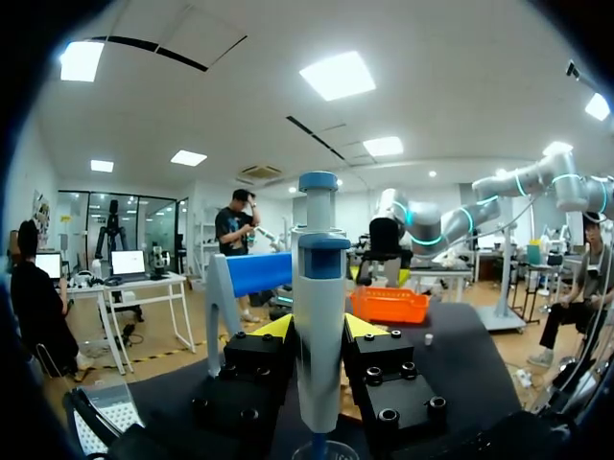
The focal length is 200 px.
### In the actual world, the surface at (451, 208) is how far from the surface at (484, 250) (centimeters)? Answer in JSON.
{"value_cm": 144.4}

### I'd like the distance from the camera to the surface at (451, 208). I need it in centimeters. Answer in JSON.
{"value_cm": 448.7}

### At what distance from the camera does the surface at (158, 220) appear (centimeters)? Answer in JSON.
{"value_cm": 441.3}

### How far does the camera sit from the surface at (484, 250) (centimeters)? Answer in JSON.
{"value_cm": 377.1}

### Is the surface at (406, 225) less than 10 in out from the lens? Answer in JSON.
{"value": false}

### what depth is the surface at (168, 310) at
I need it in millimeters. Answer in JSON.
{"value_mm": 2367}

